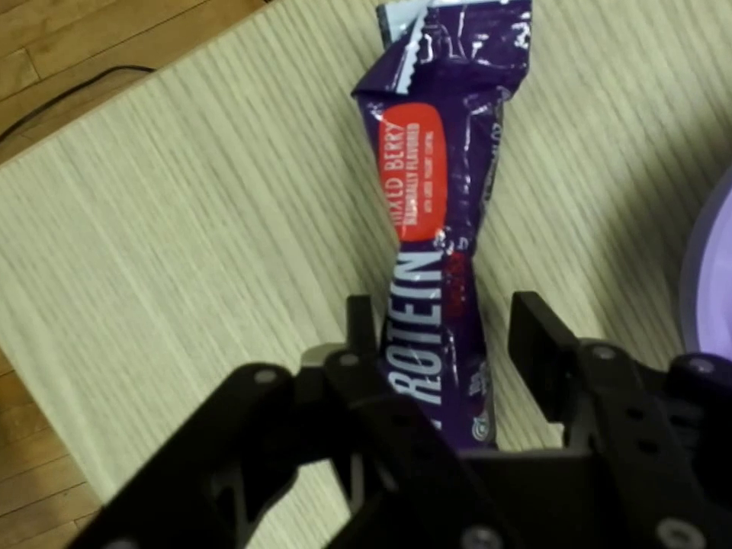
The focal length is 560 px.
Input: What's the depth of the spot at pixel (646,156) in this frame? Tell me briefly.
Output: The spot at pixel (646,156) is at a depth of 0.179 metres.
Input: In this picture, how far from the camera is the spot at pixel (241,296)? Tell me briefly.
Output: From the lens, the spot at pixel (241,296) is about 0.187 metres away.
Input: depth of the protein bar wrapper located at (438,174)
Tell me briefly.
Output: The camera sees the protein bar wrapper located at (438,174) at a depth of 0.146 metres.
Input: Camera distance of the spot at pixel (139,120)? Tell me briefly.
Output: The range from the camera to the spot at pixel (139,120) is 0.177 metres.
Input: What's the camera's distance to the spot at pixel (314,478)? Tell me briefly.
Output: The spot at pixel (314,478) is at a depth of 0.197 metres.
